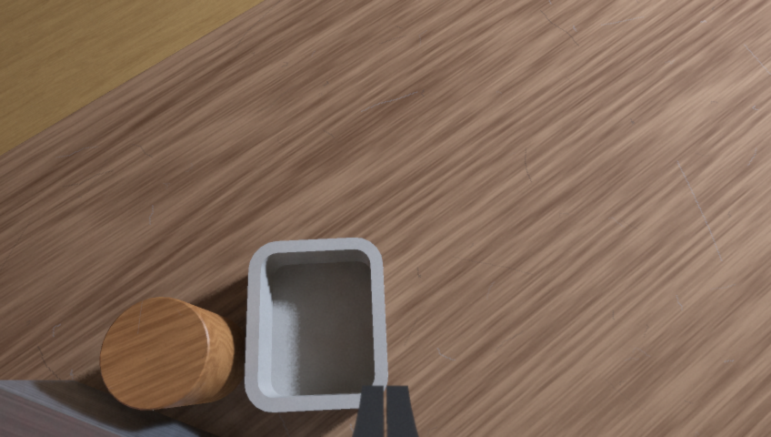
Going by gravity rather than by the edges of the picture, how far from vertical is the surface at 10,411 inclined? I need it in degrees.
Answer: 90
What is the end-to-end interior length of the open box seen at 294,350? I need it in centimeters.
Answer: 7
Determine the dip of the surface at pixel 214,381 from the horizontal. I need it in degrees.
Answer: 90
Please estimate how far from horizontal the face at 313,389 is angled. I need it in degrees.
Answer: 0
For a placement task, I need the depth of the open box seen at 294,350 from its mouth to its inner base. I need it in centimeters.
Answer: 3
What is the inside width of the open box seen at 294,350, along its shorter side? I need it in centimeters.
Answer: 6
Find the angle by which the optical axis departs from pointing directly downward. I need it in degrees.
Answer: 18
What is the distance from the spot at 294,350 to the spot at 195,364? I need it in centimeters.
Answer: 7
